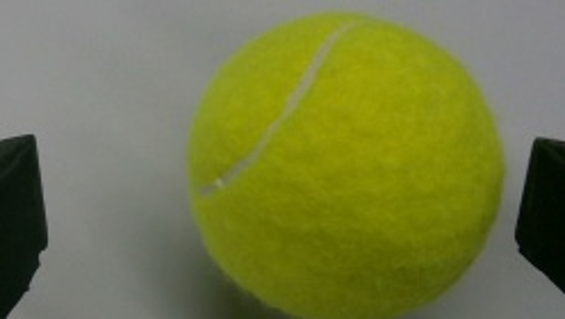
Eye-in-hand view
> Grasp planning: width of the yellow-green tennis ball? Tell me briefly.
Probably around 5.8 centimeters.
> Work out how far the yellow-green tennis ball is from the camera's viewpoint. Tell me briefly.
8.3 centimeters from the camera.
